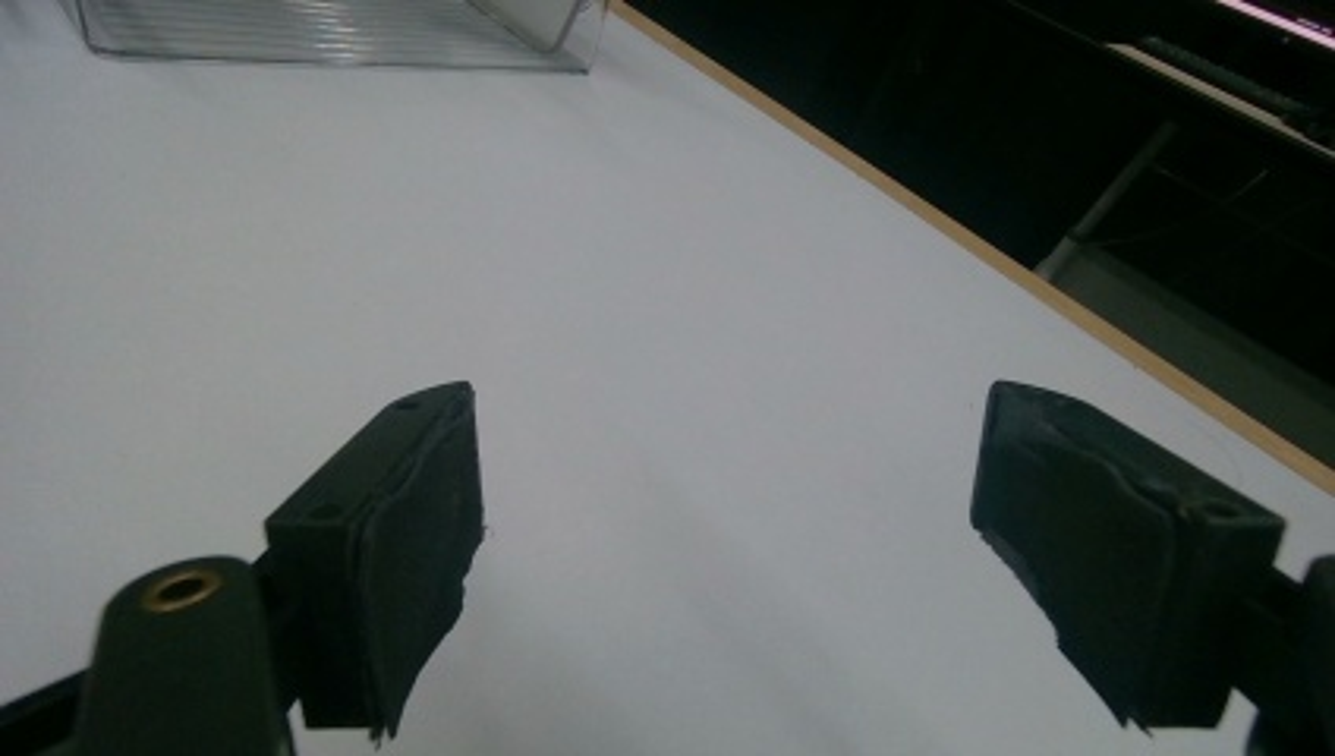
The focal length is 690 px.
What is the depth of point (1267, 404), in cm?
139.3
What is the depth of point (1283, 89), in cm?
125.9
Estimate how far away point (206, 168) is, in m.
0.238
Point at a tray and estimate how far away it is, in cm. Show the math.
Pixel: (316, 33)
Edge pixels: (83, 36), (599, 36)
Span in pixels = 599 - 83 = 516 px
Physical span ~ 25.2 cm
Distance = focal length * physical span / span in pixels = 690 * 25.2 / 516 = 33.7 cm
